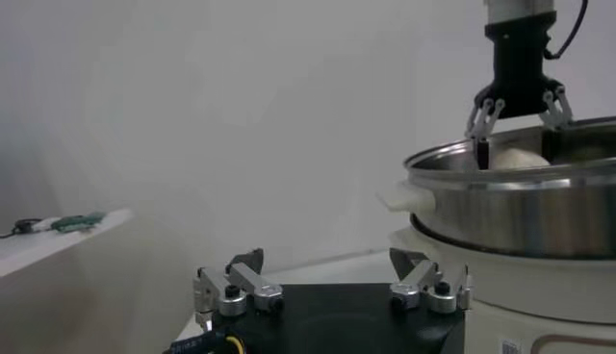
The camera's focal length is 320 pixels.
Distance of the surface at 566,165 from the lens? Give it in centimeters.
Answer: 23.2 centimeters
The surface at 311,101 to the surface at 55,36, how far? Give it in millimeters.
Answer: 554 millimeters
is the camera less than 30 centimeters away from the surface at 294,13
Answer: No
